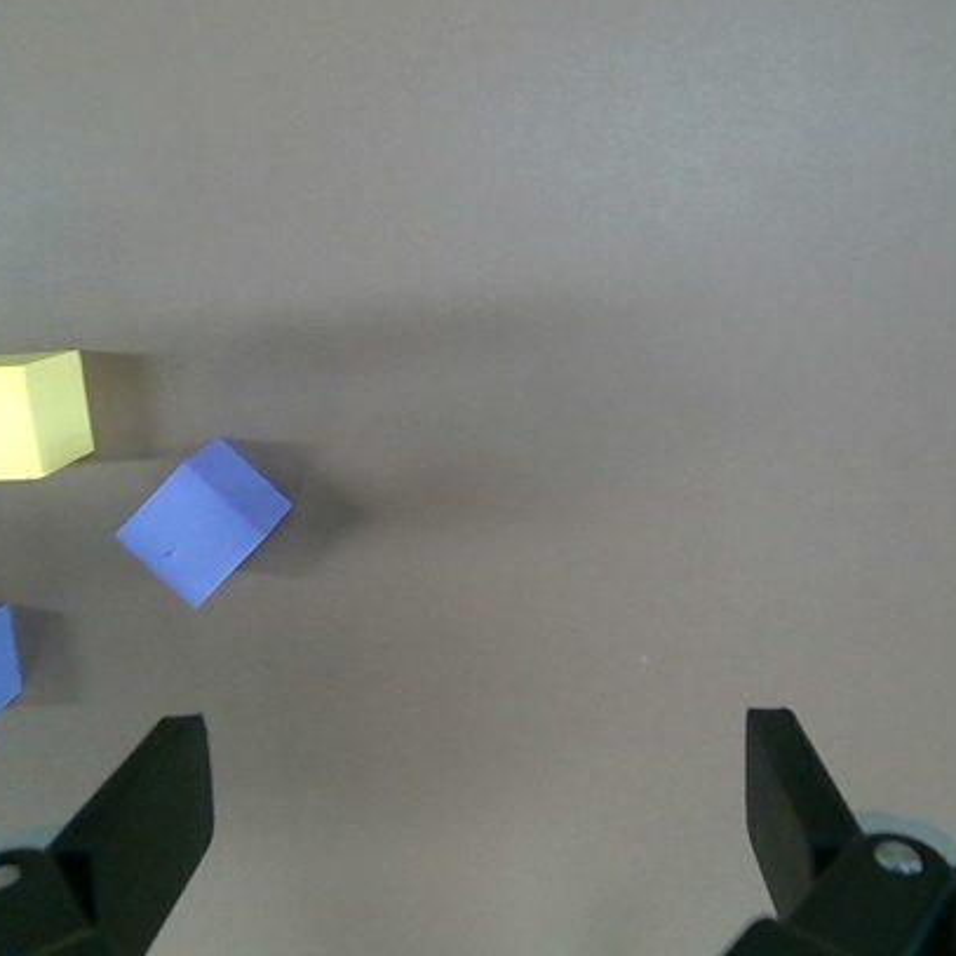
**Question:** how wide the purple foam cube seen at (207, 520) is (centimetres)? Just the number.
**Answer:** 8.0

